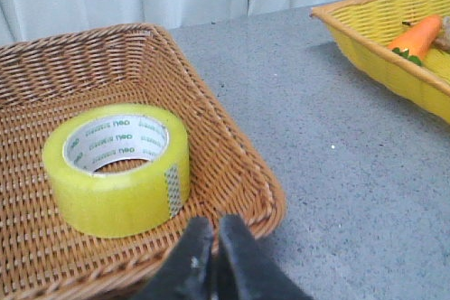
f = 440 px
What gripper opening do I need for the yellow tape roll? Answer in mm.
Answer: 101
